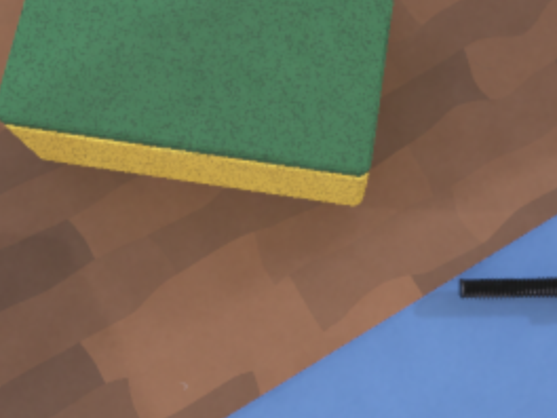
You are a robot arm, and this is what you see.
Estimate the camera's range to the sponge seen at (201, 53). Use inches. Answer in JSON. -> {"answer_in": 9.0}
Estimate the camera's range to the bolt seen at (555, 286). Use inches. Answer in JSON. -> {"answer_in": 9.7}
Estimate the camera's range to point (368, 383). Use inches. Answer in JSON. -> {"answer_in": 9.8}
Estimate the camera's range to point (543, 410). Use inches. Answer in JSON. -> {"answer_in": 9.7}
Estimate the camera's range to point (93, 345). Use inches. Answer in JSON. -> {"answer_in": 10.0}
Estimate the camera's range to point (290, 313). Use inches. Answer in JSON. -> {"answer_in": 10.0}
